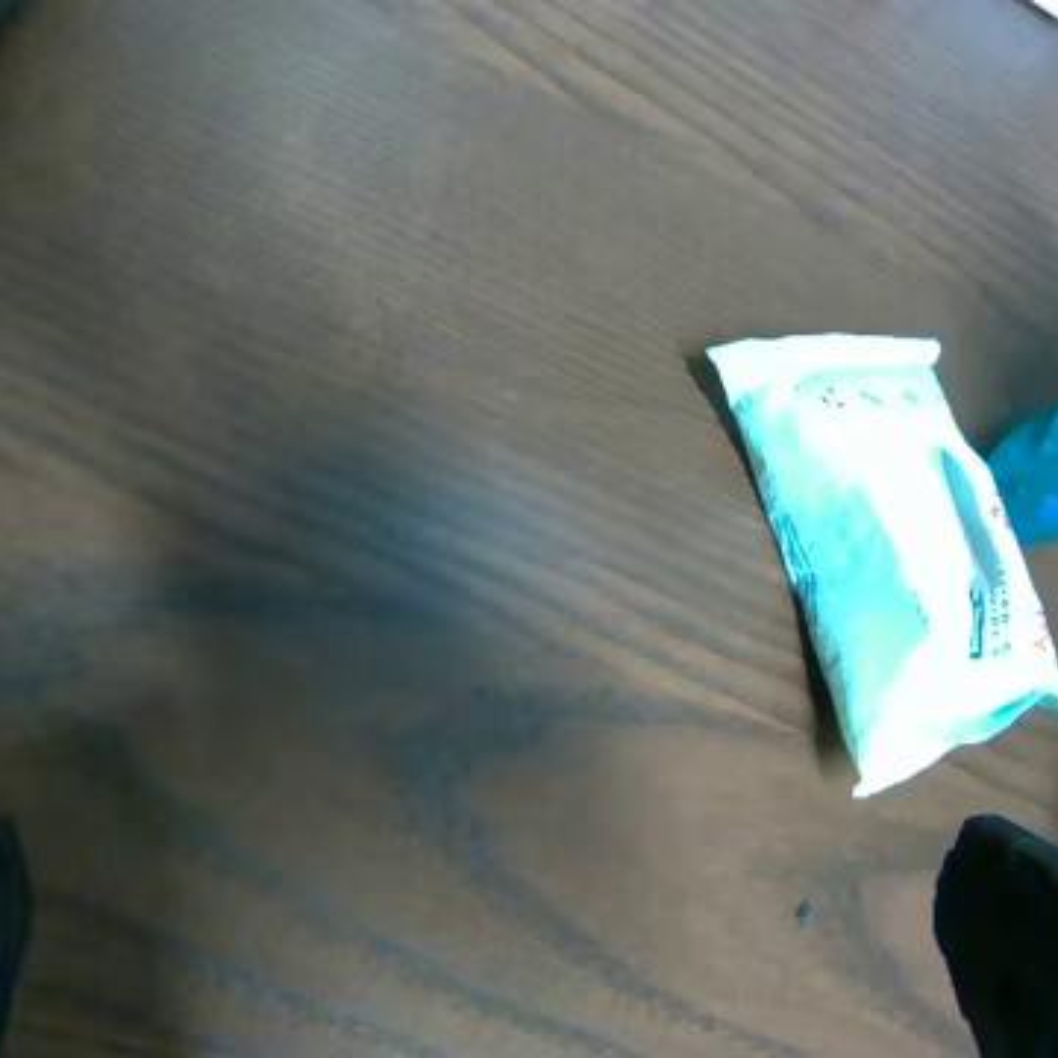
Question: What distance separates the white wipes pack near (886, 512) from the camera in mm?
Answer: 239 mm

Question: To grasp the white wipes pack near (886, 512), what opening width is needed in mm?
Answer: 56 mm

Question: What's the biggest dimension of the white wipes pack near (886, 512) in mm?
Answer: 115 mm

